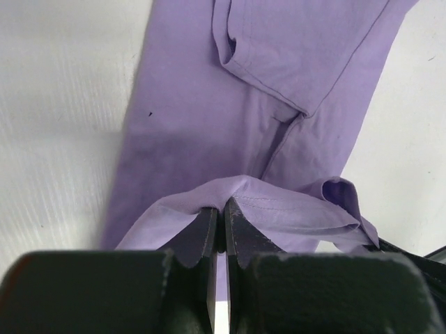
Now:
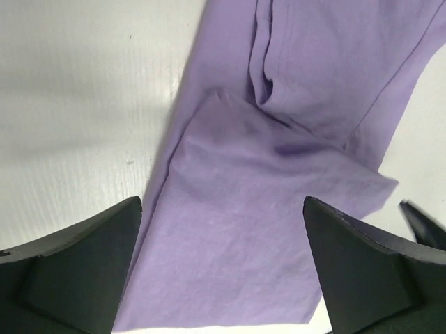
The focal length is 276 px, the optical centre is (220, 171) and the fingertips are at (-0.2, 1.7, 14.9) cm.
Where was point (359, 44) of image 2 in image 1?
[326, 4]
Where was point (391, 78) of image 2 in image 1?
[363, 39]
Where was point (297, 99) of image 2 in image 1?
[263, 60]
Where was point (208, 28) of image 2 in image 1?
out of view
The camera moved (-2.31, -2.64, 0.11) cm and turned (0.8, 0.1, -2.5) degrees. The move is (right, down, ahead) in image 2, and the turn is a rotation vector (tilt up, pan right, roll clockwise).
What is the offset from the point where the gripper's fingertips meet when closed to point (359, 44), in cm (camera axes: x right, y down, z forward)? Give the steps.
Same point in image 1: (326, 4)
Lens distortion: small
Without the rotation = (326, 4) rotated by (-0.8, -0.1, 2.5) degrees = (332, 14)
Disparity in y = 14 - 44 = -30 px
Pixels from centre = 14 - 171 = -157 px
Depth = (focal length * move down - pixels from centre * move ahead) / disparity = (276 * (-2.64) - (-157) * 0.11) / (-30) = (-728.64 - (-17.27)) / (-30) = -711.37 / (-30) = 23.7 cm
Right of the camera ≈ 12.1 cm
Down from the camera ≈ -11.0 cm
Offset = (right, down, depth) - fingertips = (12.1, -11.0, 23.7) - (-0.2, 1.7, 14.9) = (12.3, -12.7, 8.8) cm
Is that point where the fingertips would close? no
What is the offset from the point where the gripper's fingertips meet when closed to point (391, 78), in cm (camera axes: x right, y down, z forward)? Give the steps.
Same point in image 1: (363, 39)
Lens distortion: small
Without the rotation = (363, 39) rotated by (-0.8, -0.1, 2.5) degrees = (367, 50)
Disparity in y = 50 - 78 = -28 px
Pixels from centre = 50 - 171 = -121 px
Depth = (focal length * move down - pixels from centre * move ahead) / disparity = (276 * (-2.64) - (-121) * 0.11) / (-28) = (-728.64 - (-13.31)) / (-28) = -715.33 / (-28) = 25.5 cm
Right of the camera ≈ 16.1 cm
Down from the camera ≈ -8.7 cm
Offset = (right, down, depth) - fingertips = (16.1, -8.7, 25.5) - (-0.2, 1.7, 14.9) = (16.3, -10.4, 10.6) cm
Is that point where the fingertips would close? no
